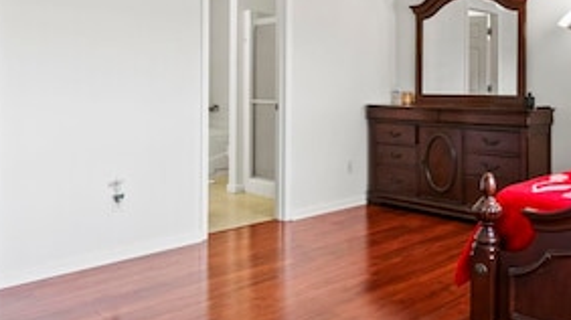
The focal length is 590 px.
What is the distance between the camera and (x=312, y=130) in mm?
4948

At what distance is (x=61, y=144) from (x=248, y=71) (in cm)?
256

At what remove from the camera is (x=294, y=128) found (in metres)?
4.82

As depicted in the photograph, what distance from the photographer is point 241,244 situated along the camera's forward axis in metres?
4.22

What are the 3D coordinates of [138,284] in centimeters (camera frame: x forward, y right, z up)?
(348, -78, -66)

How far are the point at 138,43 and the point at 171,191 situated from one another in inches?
39.3

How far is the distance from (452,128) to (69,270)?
2.91m

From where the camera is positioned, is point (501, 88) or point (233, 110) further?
point (233, 110)

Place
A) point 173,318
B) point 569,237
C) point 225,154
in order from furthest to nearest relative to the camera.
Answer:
point 225,154
point 173,318
point 569,237

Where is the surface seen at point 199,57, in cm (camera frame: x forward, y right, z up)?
(410, -58, 72)

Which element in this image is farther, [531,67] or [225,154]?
[225,154]

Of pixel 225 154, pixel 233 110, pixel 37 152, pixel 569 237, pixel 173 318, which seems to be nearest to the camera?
pixel 569 237

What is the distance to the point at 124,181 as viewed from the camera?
3.89 m

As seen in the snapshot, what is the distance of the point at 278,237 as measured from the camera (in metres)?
4.34

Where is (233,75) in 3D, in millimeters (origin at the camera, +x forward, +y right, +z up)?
(6014, -502, 871)

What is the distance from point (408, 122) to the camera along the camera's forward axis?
5019 mm

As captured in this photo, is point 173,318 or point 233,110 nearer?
point 173,318

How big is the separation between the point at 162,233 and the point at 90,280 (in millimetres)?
620

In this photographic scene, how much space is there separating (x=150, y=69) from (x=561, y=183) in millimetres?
2615

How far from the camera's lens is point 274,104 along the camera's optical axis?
5.62 m

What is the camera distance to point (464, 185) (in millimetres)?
4658

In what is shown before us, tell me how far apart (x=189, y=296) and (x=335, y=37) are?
2648mm

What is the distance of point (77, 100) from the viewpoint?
364 cm
